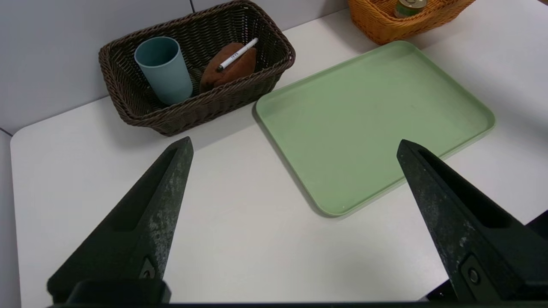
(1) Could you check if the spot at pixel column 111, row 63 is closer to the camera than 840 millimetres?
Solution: yep
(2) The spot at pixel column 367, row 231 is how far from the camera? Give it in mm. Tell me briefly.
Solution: 411 millimetres.
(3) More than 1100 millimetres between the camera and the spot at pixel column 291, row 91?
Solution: nope
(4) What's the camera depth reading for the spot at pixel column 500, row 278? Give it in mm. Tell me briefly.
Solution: Approximately 68 millimetres.
